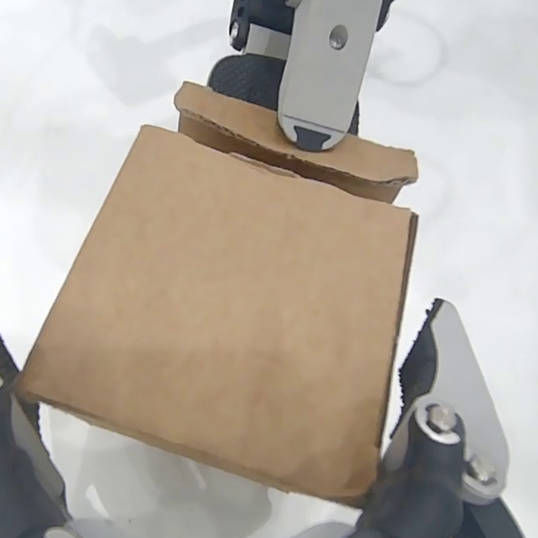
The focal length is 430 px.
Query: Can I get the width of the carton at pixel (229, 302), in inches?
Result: 3.3in
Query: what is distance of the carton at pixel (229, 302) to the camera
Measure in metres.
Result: 0.108m
